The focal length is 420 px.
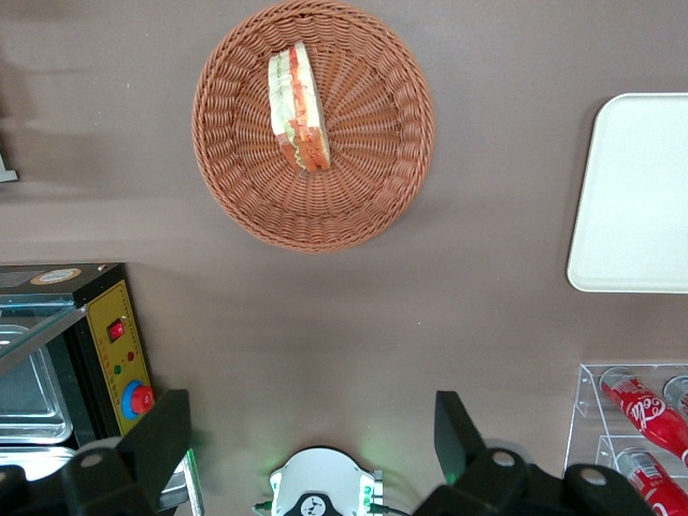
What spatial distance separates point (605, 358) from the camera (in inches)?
25.18

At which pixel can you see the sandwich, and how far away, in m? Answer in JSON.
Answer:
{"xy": [298, 108], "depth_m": 0.441}

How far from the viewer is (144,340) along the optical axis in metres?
0.679

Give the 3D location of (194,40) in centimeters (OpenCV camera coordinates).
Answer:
(-19.3, -28.2, 52.3)

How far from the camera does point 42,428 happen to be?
0.608 m

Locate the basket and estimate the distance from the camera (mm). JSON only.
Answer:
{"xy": [366, 194], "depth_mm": 564}

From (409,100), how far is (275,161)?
189 mm

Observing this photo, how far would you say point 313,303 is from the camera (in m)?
0.638

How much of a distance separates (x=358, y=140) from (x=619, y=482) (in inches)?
19.59

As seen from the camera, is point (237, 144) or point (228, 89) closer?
point (228, 89)

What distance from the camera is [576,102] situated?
20.46 inches

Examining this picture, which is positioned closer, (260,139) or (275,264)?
(260,139)

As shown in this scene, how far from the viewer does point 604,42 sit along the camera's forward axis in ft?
1.624

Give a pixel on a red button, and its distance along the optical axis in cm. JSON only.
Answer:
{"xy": [117, 330], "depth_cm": 60.2}

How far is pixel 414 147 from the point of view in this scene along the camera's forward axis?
1.689 ft

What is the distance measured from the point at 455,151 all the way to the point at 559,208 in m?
0.165

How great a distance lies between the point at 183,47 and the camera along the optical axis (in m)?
0.527

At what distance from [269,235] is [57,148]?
1.083ft

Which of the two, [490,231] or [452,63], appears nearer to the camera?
[452,63]

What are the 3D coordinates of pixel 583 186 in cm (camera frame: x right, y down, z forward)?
(31.6, -10.3, 55.4)
